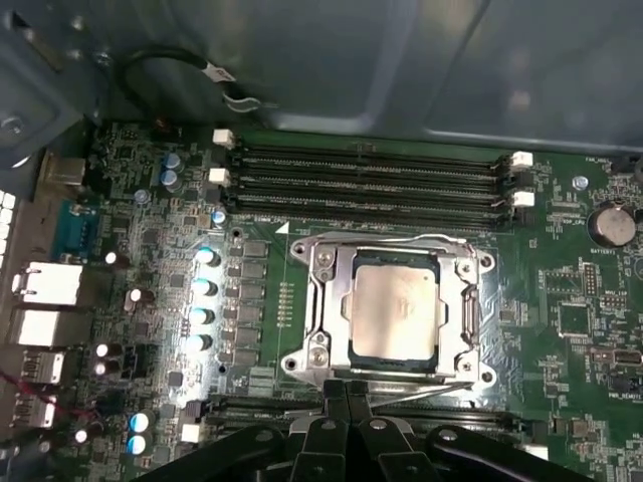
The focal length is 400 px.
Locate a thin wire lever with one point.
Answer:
[424, 394]

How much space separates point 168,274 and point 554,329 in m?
0.192

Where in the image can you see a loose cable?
(175, 53)

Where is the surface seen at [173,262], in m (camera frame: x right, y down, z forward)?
(-0.072, 0.008, 0.196)

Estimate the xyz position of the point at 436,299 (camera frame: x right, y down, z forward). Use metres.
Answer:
(0.056, 0.026, 0.190)

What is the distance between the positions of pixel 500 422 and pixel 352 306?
3.39 inches

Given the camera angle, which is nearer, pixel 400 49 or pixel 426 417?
pixel 400 49

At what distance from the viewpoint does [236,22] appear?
0.469 ft

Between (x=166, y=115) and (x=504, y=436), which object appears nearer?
(x=504, y=436)

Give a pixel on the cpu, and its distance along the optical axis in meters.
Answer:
(394, 306), 0.187 meters

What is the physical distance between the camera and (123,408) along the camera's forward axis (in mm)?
182

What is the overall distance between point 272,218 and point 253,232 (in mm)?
12

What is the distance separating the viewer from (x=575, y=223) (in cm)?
20.6

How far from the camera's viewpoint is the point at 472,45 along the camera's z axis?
143 millimetres

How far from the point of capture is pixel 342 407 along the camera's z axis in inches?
5.24

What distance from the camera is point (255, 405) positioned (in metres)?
0.183

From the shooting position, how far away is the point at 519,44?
0.140 meters

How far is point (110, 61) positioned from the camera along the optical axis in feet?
0.522

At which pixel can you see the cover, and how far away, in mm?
(332, 302), 189 mm

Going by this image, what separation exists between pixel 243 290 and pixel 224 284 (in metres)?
0.010

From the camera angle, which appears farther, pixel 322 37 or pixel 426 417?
pixel 426 417
